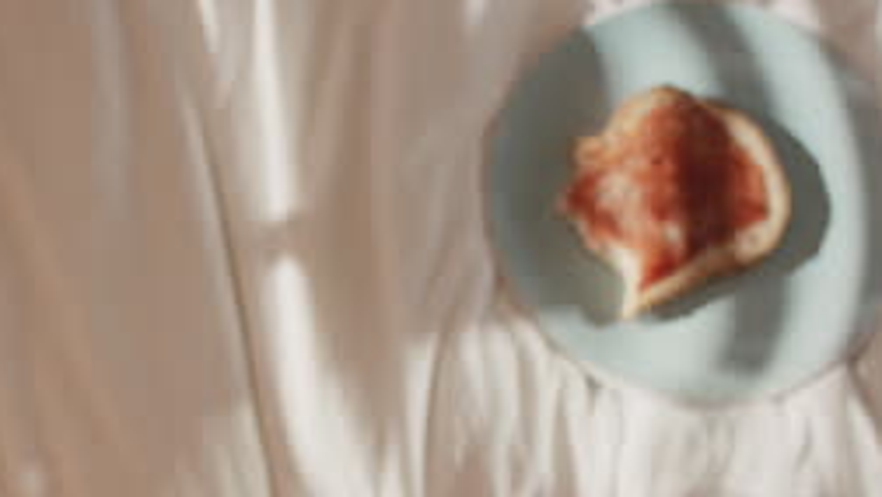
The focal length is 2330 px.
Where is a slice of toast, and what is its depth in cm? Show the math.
Location: (677, 194)
Endpoints: (572, 222), (782, 169)
Span in pixels = √((782 - 572)² + (222 - 169)²) = 217 px
Real span ≈ 9.9 cm
Depth = focal length × real span / span in pixels = 2330 × 9.9 / 217 = 106.3 cm
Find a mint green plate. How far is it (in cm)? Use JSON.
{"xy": [740, 306], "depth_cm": 106.7}
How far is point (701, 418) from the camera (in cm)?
107.3
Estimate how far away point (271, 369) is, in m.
1.11
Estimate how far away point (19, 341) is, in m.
1.12
